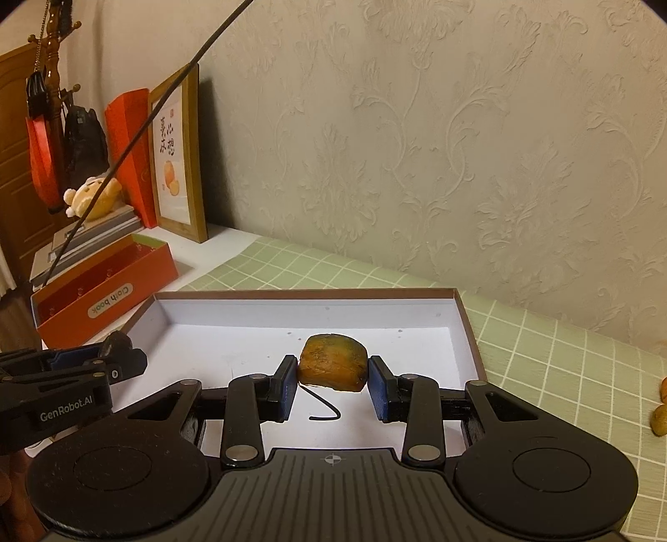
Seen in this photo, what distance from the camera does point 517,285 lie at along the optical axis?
31.5cm

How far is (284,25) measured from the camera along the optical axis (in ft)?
1.038

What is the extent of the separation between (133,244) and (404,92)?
52.8 cm

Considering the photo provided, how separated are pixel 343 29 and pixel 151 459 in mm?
419

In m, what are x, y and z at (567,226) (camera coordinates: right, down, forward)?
(0.239, -0.062, 0.247)

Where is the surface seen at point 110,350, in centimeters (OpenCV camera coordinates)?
(-15.2, 4.3, 17.2)

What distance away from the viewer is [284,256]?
44.6 cm

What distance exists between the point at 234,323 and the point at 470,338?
0.768 feet

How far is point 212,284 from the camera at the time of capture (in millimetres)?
418

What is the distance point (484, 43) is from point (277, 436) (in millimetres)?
396

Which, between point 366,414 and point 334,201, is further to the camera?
point 334,201

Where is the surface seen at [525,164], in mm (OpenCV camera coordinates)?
(192, -122, 249)

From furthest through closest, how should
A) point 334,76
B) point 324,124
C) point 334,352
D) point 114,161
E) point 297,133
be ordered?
point 114,161, point 297,133, point 324,124, point 334,76, point 334,352

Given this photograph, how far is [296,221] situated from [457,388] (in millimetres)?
364

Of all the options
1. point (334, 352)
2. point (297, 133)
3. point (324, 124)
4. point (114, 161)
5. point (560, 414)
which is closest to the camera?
point (334, 352)

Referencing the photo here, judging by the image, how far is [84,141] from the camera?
0.782 metres

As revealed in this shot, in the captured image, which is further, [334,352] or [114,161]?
[114,161]

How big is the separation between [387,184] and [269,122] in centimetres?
21.8

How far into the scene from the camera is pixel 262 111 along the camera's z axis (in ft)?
1.393

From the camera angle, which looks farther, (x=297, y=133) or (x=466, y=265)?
(x=297, y=133)

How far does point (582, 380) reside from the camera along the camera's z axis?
206mm

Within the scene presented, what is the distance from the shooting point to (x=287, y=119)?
40.5 centimetres

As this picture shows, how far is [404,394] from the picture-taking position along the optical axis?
0.097m
